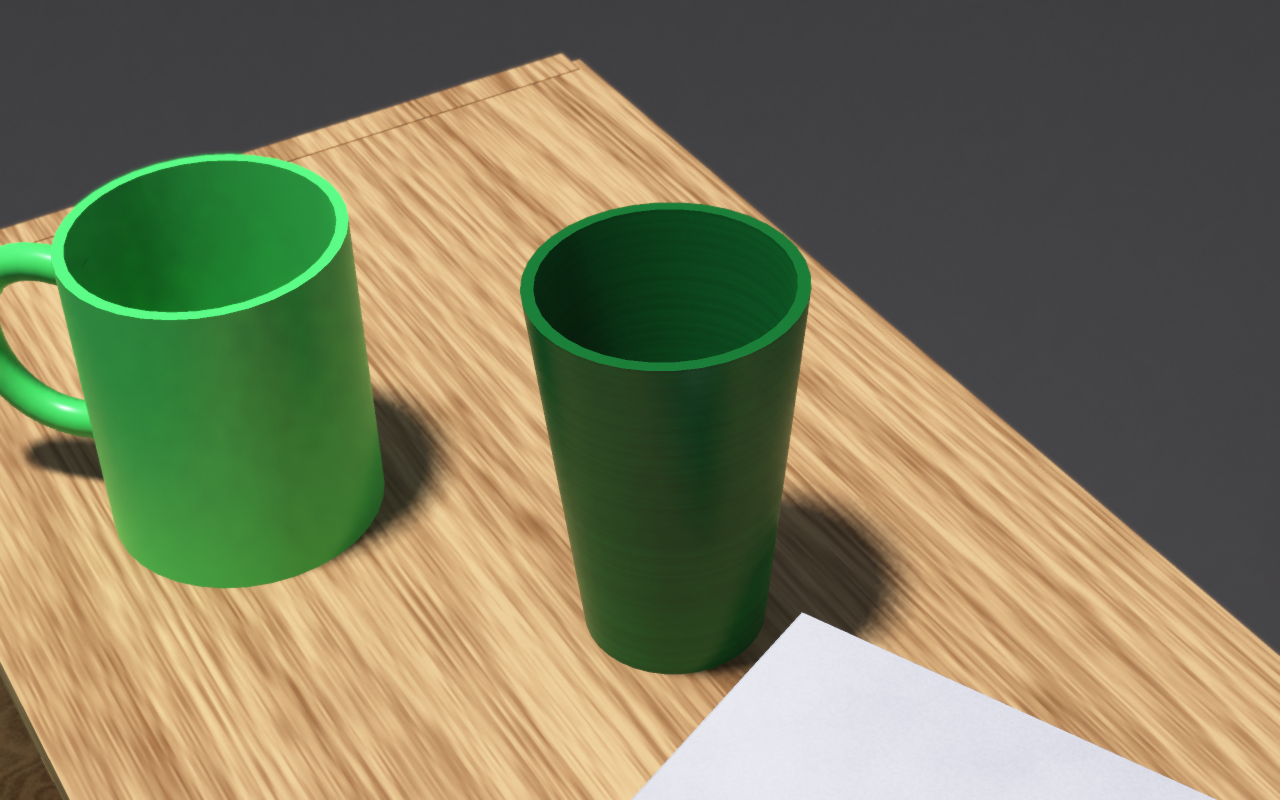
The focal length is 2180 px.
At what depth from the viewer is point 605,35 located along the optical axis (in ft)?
11.239

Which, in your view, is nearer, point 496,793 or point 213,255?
point 496,793

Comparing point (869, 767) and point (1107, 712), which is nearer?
point (869, 767)

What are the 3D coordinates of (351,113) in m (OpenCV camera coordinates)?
(-0.432, -0.429, 3.263)

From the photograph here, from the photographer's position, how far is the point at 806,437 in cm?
60.0

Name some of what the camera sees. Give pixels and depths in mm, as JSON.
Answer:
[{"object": "mug", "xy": [217, 394], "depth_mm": 521}]

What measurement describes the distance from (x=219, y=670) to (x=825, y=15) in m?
3.021

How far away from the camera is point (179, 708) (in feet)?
1.728

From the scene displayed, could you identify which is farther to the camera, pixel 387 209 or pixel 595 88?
pixel 595 88

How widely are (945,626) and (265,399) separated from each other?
17.6 centimetres

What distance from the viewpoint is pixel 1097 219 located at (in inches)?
117.32

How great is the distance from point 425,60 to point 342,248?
2905 mm

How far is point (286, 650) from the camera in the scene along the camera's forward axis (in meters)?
0.541

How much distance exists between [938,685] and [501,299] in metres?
0.251

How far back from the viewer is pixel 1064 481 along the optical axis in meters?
0.582

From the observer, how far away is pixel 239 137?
10.560 feet

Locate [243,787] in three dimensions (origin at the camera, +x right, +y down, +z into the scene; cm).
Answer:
(-9.2, 9.0, 50.6)

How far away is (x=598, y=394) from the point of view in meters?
0.470
